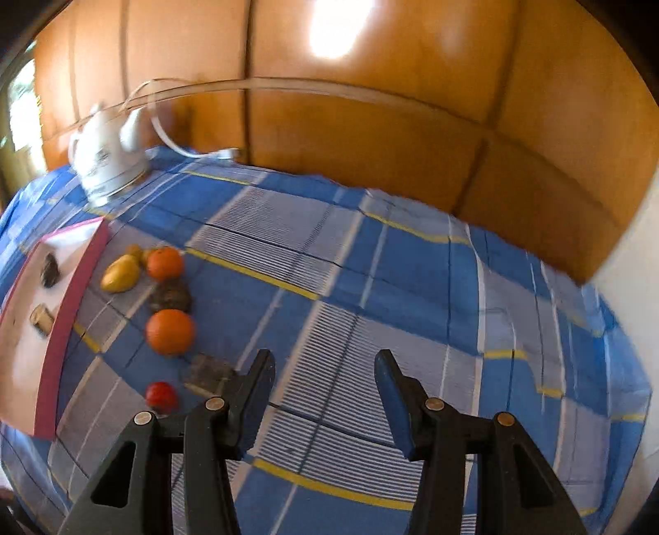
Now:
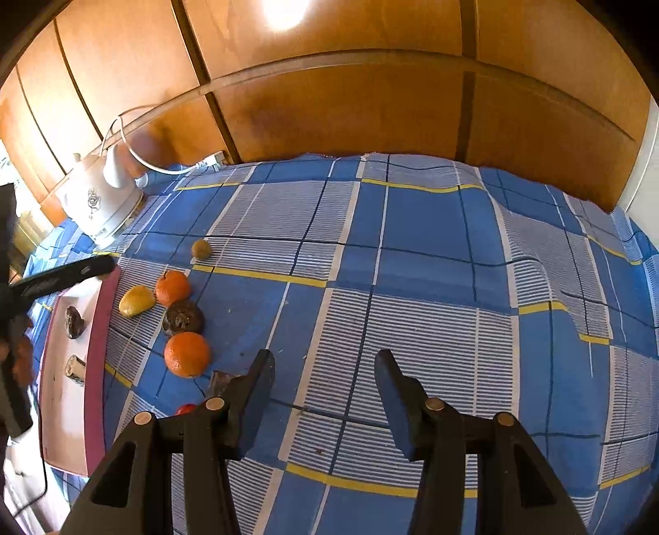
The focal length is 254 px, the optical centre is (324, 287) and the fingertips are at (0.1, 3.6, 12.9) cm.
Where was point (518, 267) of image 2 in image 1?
[489, 317]
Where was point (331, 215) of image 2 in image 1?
[331, 237]
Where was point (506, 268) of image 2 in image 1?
[478, 315]
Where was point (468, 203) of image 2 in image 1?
[454, 254]
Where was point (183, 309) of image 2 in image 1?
[173, 287]
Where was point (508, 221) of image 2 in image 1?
[487, 276]
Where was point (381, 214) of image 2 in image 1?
[376, 247]
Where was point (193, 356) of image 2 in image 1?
[177, 336]
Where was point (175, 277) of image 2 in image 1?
[170, 254]
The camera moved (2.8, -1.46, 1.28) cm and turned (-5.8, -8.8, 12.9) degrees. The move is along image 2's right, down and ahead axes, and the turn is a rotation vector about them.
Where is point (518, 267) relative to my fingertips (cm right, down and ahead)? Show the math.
In image 1: (489, 317)
Lens distortion: too large to triangulate
Depth ≈ 18.5 cm
Right of the camera ≈ 18.0 cm
Down from the camera ≈ -1.9 cm
From the fingertips = (right, down, depth) - fingertips = (18.0, -1.9, 18.5) - (0.1, 3.6, 12.9) = (17.9, -5.5, 5.6) cm
Would the fingertips close on that exact spot? no
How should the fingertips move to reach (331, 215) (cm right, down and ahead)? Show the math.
In image 1: (331, 237)
Lens distortion: small
Corrected for the turn = (331, 237) rotated by (5.8, 8.8, -12.9) degrees = (356, 204)
Disparity in x = 356 - 331 = 25 px
Pixels from centre = 356 - 324 = 32 px
Depth = (focal length × move right - pixels from centre × move ahead) / disparity = (254 × 2.8 - 32 × 1.28) / 25 = (711.2 - 40.96) / 25 = 670.24 / 25 = 26.8 cm
Right of the camera ≈ 0.8 cm
Down from the camera ≈ -7.8 cm
From the fingertips = (right, down, depth) - fingertips = (0.8, -7.8, 26.8) - (0.1, 3.6, 12.9) = (0.7, -11.4, 13.9) cm
Would the fingertips close on that exact spot? no
